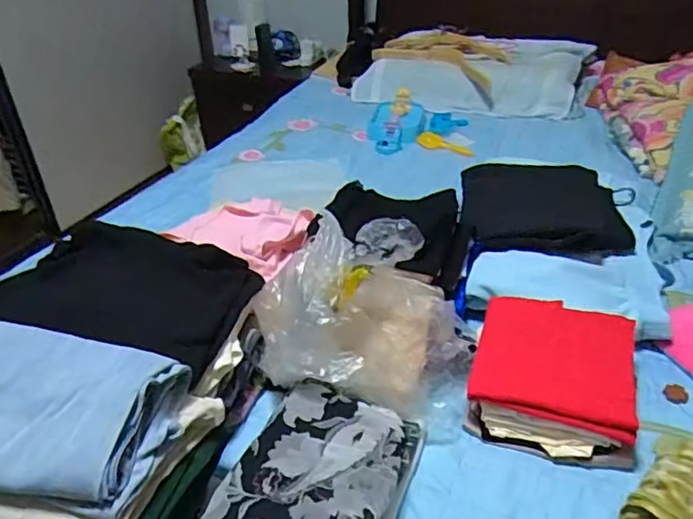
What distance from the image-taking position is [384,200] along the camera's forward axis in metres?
0.961

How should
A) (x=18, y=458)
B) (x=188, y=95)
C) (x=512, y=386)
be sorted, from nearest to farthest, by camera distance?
(x=18, y=458)
(x=512, y=386)
(x=188, y=95)

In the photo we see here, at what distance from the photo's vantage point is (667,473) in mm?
637

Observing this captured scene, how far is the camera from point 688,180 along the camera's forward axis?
1143 millimetres

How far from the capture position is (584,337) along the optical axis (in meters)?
0.746

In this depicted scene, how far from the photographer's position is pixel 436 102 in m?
1.680

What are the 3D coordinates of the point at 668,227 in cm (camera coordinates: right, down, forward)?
(58.5, -5.9, 104.6)

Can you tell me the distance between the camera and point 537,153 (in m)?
1.438

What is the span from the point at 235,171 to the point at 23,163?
1008 millimetres

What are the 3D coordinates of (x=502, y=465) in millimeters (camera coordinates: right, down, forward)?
(184, 244, 682)

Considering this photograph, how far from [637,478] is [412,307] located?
12.74 inches

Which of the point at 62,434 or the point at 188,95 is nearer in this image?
the point at 62,434

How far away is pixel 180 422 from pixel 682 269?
2.844 feet

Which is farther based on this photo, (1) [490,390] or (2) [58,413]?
(1) [490,390]

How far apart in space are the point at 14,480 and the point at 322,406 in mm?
319

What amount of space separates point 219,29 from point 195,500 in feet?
6.883

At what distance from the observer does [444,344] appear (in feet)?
2.452

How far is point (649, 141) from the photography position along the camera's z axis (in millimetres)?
1317

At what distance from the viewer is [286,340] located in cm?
68.4

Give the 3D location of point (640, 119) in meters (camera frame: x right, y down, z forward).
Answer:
(0.709, -0.338, 1.385)

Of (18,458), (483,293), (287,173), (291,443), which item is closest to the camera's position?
(18,458)

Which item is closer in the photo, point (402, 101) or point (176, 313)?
point (176, 313)

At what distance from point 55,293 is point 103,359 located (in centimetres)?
13.7
